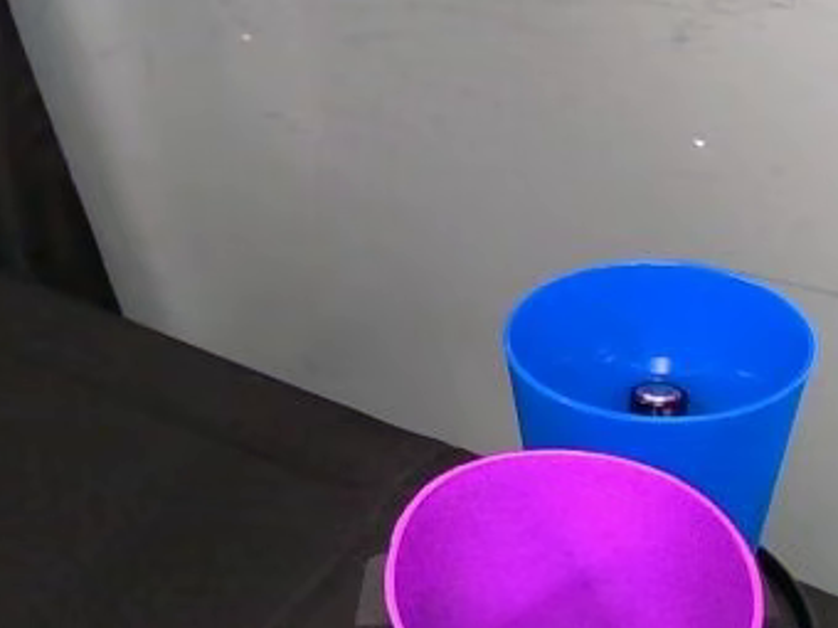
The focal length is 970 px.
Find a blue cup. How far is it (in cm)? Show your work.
Location: (600, 336)
Opposite edges: (513, 310), (790, 427)
Span in pixels = √((790 - 513)² + (427 - 310)²) = 301 px
Physical span ≈ 6.3 cm
Depth = focal length × physical span / span in pixels = 970 × 6.3 / 301 = 20.3 cm
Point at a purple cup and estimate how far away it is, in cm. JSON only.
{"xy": [573, 599], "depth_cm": 15.0}
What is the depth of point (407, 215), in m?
0.80
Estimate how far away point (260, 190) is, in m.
0.89
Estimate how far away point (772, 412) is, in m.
0.18
